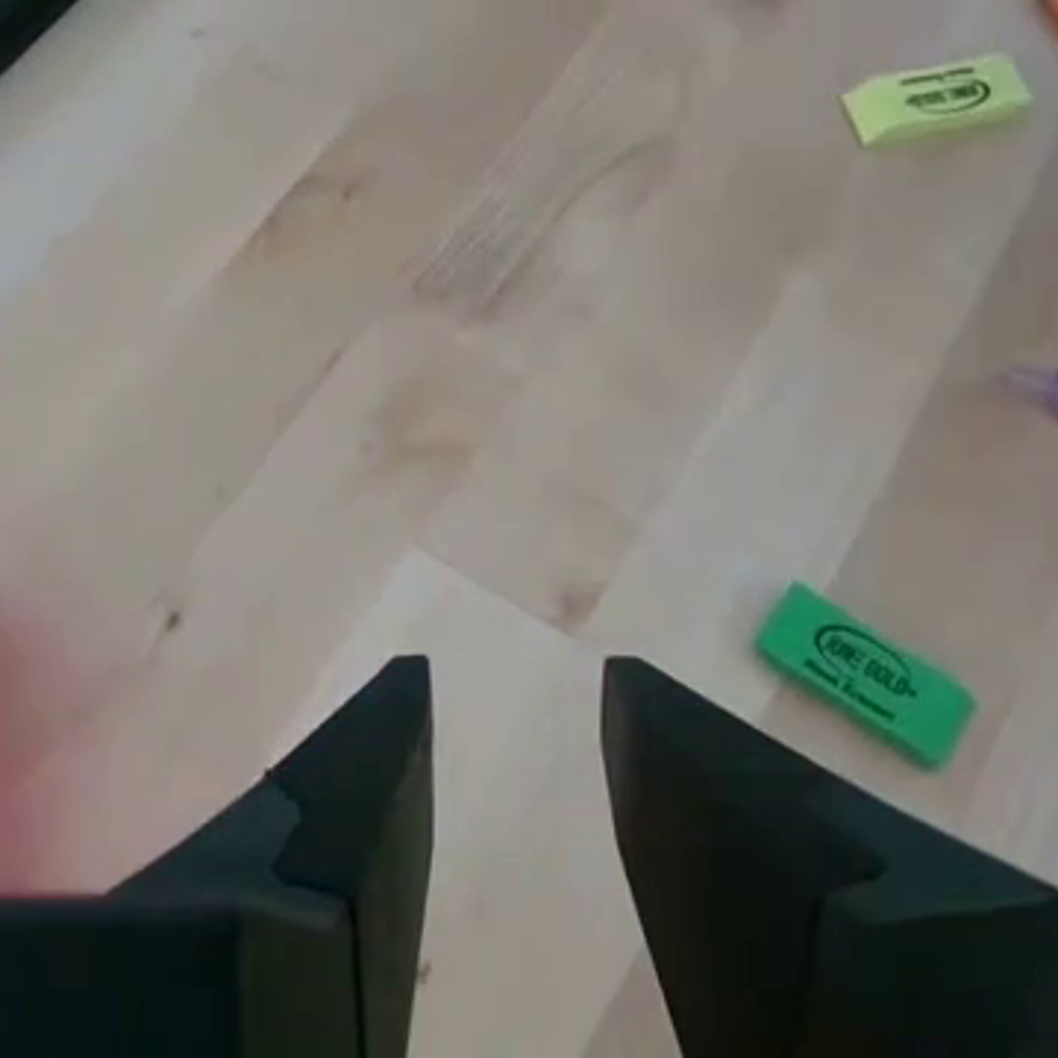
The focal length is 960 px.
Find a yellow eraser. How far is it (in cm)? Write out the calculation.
Pixel: (971, 92)
Endpoints: (851, 115), (1021, 81)
Apparent span = sqrt((1021 - 851)**2 + (115 - 81)**2) = 173 px
Actual span ~ 5.0 cm
Depth = focal length * actual span / apparent span = 960 * 5.0 / 173 = 27.7 cm
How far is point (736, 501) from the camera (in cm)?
24.0
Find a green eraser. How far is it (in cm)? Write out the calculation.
Pixel: (906, 700)
Endpoints: (773, 615), (959, 733)
Apparent span = sqrt((959 - 773)**2 + (733 - 615)**2) = 220 px
Actual span ~ 4.7 cm
Depth = focal length * actual span / apparent span = 960 * 4.7 / 220 = 20.5 cm
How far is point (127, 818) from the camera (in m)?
0.22
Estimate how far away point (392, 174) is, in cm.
28.6
